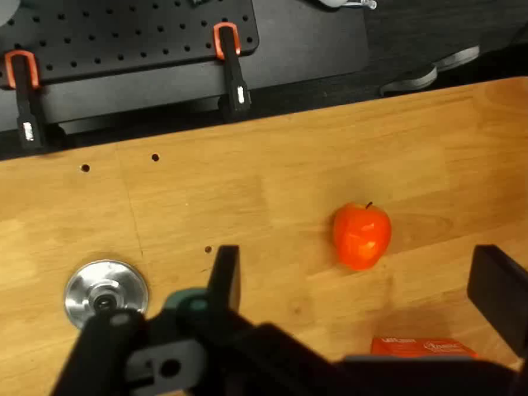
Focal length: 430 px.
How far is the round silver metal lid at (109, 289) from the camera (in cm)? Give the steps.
Actual size ≈ 9.1 cm
Opposite edges: (64, 300), (143, 281)
Size in the image = √((143 - 64)² + (300 - 281)²) = 81 px
Distance = focal length × actual size / size in the image = 430 × 9.1 / 81 = 48.3 cm
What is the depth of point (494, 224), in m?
0.655
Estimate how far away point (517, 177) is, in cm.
65.6
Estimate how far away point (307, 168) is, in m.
0.572
